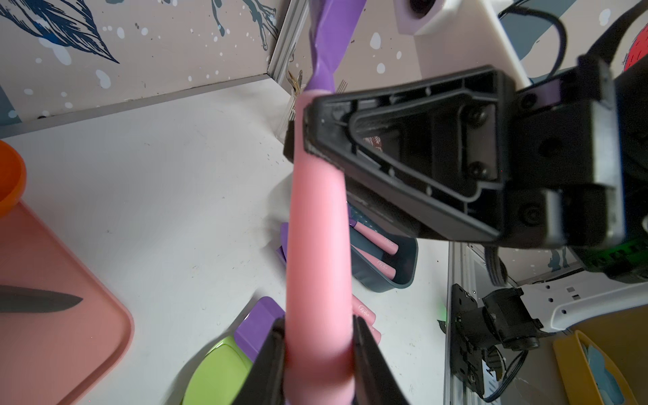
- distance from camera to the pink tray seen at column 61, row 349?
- 21 cm
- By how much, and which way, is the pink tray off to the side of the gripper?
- Left: 24 cm
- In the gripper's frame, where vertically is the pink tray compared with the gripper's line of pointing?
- Down: 12 cm
